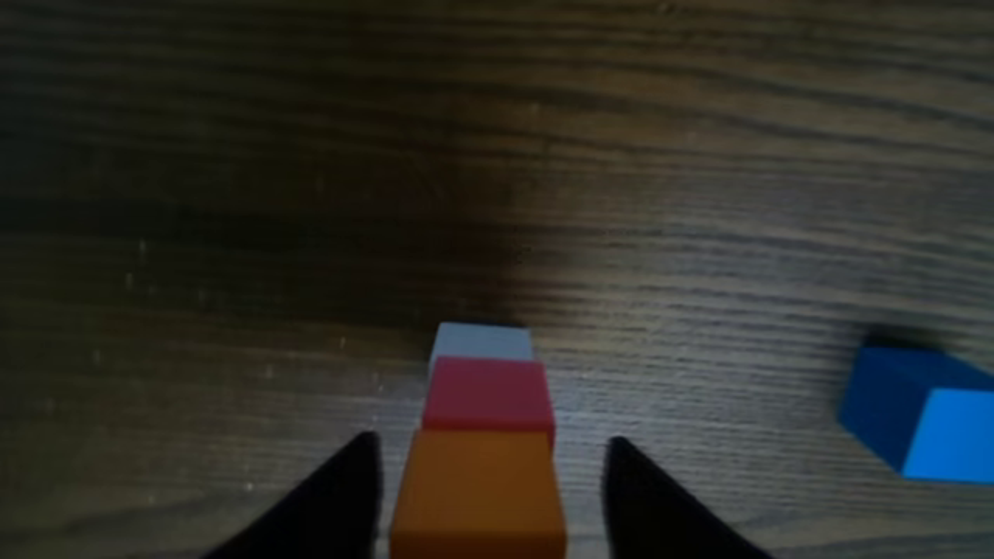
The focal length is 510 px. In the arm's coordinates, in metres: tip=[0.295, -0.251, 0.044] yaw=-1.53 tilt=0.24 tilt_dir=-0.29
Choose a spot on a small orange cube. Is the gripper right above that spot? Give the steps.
Small orange cube: at (476, 496)
Going straight down, the gripper lands at: (484, 359)
Gap right in the picture: about -0.002 m
Gap up in the picture: about 0.009 m (as if seen from straight overhead; perspective puts the point's pixel below the landing spot)
Picture right, in the arm's axes = (cos(yaw), sin(yaw)) = (cos(-1.53), sin(-1.53)) = (0.041, -0.999)
Picture up, in the arm's axes = (-sin(yaw), cos(yaw)) = (0.999, 0.041)
Move = gap right * picture right + gap up * picture up = -0.002 * (0.041, -0.999) + 0.009 * (0.999, 0.041) = (0.009, 0.002) m
New position = tip + move = (0.295, -0.251) + (0.009, 0.002) = (0.304, -0.249) m
Length of the move = sqrt(0.009^2 + 0.002^2) = 0.009 m
Lined up (within 0.02 m)? 0.009 < 0.02, so yes
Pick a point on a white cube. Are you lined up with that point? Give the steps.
White cube: at (480, 342)
Going straight down, the gripper lands at: (484, 359)
Gap right in the picture: about -0.001 m
Gap up in the picture: about 0.009 m
Picture right, in the arm's axes = (cos(yaw), sin(yaw)) = (cos(-1.53), sin(-1.53)) = (0.041, -0.999)
Picture up, in the arm's axes = (-sin(yaw), cos(yaw)) = (0.999, 0.041)
Move = gap right * picture right + gap up * picture up = -0.001 * (0.041, -0.999) + 0.009 * (0.999, 0.041) = (0.009, 0.001) m
New position = tip + move = (0.295, -0.251) + (0.009, 0.001) = (0.304, -0.250) m
Length of the move = sqrt(0.009^2 + 0.001^2) = 0.009 m
Lined up (within 0.02 m)? 0.009 < 0.02, so yes
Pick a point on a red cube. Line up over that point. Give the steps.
Red cube: at (488, 398)
Going straight down, the gripper lands at: (484, 359)
Gap right in the picture: about 0.000 m
Gap up in the picture: about 0.011 m (as if seen from straight overhead; perspective puts the point's pixel below the landing spot)
Picture right, in the arm's axes = (cos(yaw), sin(yaw)) = (cos(-1.53), sin(-1.53)) = (0.041, -0.999)
Picture up, in the arm's axes = (-sin(yaw), cos(yaw)) = (0.999, 0.041)
Move = gap right * picture right + gap up * picture up = 0.000 * (0.041, -0.999) + 0.011 * (0.999, 0.041) = (0.011, 0.000) m
New position = tip + move = (0.295, -0.251) + (0.011, 0.000) = (0.306, -0.251) m
Length of the move = sqrt(0.011^2 + 0.000^2) = 0.011 m
Lined up to begin with (within 0.02 m)? 0.011 < 0.02, so yes
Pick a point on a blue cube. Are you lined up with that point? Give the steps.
Blue cube: at (920, 412)
Going straight down, the gripper lands at: (484, 359)
Gap right in the picture: about 0.109 m
Gap up in the picture: about -0.004 m
Picture right, in the arm's axes = (cos(yaw), sin(yaw)) = (cos(-1.53), sin(-1.53)) = (0.041, -0.999)
Picture up, in the arm's axes = (-sin(yaw), cos(yaw)) = (0.999, 0.041)
Move = gap right * picture right + gap up * picture up = 0.109 * (0.041, -0.999) + (-0.004) * (0.999, 0.041) = (0.000, -0.109) m
New position = tip + move = (0.295, -0.251) + (0.000, -0.109) = (0.295, -0.360) m
Length of the move = sqrt(0.000^2 + (-0.109)^2) = 0.109 m
Lined up (within 0.02 m)? 0.109 >= 0.02, so no
